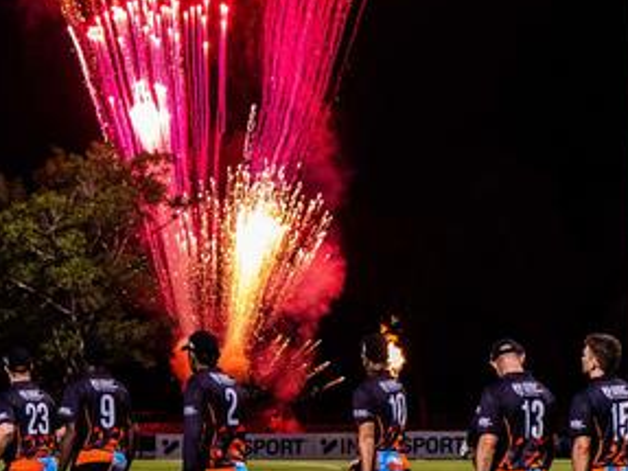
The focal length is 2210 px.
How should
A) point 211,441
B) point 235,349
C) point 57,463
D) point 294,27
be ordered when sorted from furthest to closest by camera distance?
point 235,349 → point 294,27 → point 57,463 → point 211,441

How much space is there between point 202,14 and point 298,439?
14829mm

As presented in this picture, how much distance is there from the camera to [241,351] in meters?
77.3

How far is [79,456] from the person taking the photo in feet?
62.8

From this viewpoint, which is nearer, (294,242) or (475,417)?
(475,417)

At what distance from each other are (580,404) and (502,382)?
603 mm

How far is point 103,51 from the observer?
219 feet

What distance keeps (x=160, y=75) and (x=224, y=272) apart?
11.2m

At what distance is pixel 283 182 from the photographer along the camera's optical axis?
71.5 meters

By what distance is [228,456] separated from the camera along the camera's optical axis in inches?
646

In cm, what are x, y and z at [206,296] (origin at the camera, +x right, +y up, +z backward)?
(-387, -221, -7958)

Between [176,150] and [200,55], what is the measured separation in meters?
11.7

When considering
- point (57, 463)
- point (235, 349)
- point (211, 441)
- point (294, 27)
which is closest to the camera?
point (211, 441)

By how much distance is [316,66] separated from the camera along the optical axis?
205ft

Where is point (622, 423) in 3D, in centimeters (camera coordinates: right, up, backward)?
(229, -140, -1657)

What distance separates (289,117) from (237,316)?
11.6 metres

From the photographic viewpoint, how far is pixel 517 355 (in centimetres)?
1684

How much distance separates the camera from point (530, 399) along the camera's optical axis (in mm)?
16558

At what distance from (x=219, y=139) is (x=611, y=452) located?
54.9 metres

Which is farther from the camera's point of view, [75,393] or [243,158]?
[243,158]

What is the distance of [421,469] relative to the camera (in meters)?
57.6

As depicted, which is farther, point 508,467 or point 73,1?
point 73,1

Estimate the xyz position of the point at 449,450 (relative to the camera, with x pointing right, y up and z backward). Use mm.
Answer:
(4491, -7115, -73538)
